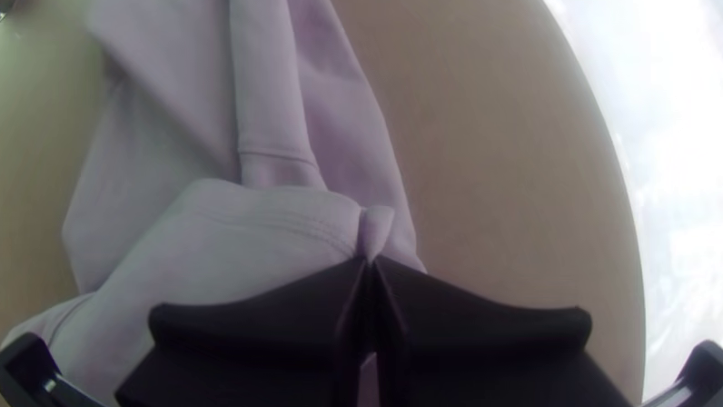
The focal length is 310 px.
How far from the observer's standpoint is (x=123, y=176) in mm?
133

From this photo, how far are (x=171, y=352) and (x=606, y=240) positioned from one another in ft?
0.81

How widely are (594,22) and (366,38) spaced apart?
0.851 feet

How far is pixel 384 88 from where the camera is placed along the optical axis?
0.17 m

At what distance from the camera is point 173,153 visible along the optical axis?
135mm

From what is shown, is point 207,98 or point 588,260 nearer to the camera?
point 207,98

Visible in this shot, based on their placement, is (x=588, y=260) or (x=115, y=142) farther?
(x=588, y=260)

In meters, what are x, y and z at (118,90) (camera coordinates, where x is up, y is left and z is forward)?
(0.063, 0.145, 0.134)

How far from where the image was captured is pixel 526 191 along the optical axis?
0.17m

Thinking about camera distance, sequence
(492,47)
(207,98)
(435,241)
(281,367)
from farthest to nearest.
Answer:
1. (492,47)
2. (435,241)
3. (207,98)
4. (281,367)

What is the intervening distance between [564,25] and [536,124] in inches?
5.06

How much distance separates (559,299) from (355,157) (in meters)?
0.15

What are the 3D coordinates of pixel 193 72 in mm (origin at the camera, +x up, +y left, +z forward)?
(64, 86, 130)

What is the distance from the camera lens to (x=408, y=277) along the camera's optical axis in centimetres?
7.7

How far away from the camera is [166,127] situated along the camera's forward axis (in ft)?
0.44

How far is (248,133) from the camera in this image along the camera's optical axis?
12.4 cm

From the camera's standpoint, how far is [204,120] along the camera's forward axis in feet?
0.42

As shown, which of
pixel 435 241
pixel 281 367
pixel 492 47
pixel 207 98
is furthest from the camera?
pixel 492 47

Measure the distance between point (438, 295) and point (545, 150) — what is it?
16.5 centimetres

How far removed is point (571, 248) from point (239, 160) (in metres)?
0.20

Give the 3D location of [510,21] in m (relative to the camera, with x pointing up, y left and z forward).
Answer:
(0.140, -0.115, 0.192)

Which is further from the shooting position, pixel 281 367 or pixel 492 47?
pixel 492 47

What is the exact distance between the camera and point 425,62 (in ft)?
0.58
